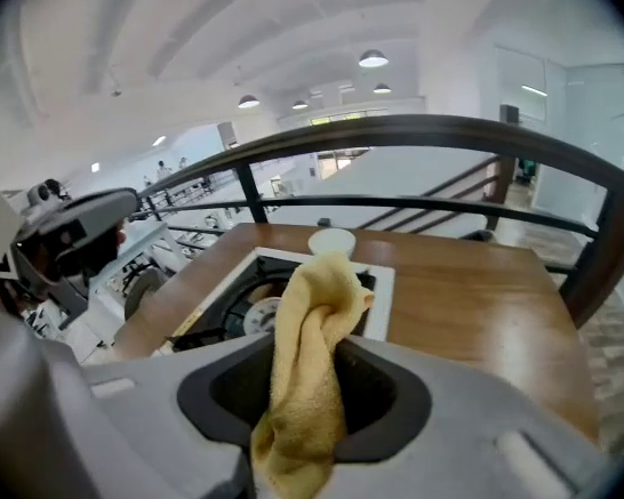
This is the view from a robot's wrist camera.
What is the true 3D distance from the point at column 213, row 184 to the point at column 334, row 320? ~6.379 m.
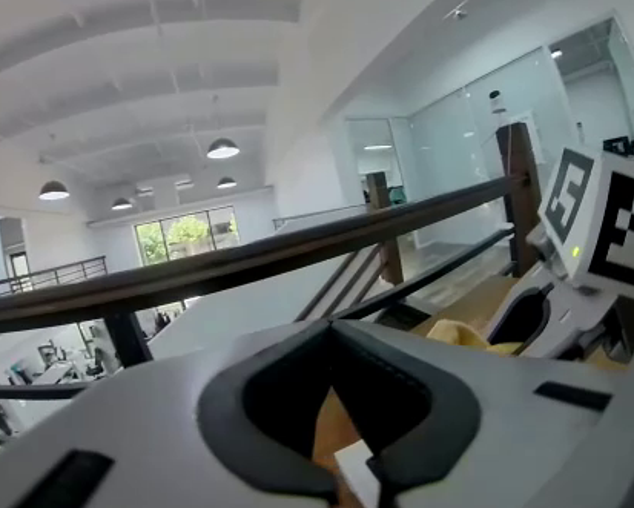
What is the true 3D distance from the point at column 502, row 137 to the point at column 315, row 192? ~3.317 m.
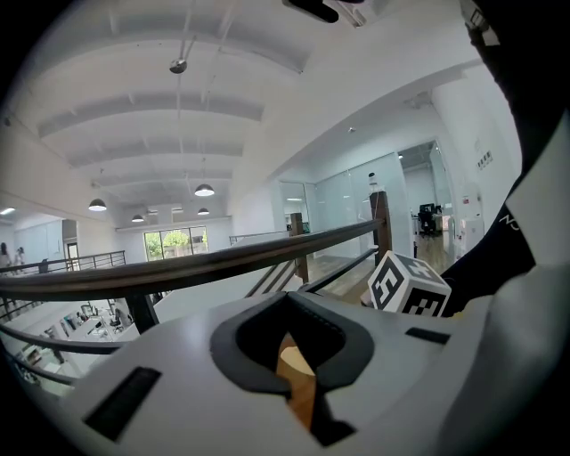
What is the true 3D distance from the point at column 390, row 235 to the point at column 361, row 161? ~2.510 m.
